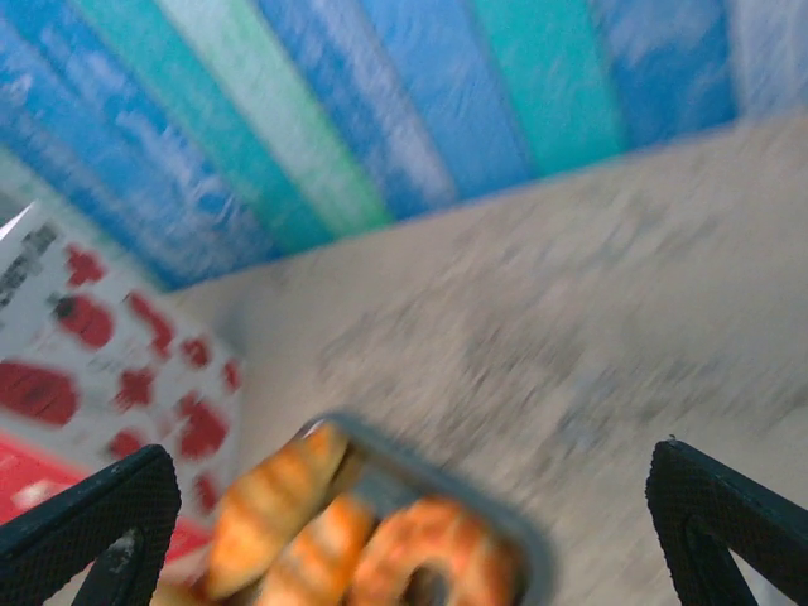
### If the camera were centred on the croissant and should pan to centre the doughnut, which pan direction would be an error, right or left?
left

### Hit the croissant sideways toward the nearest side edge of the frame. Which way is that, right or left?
left

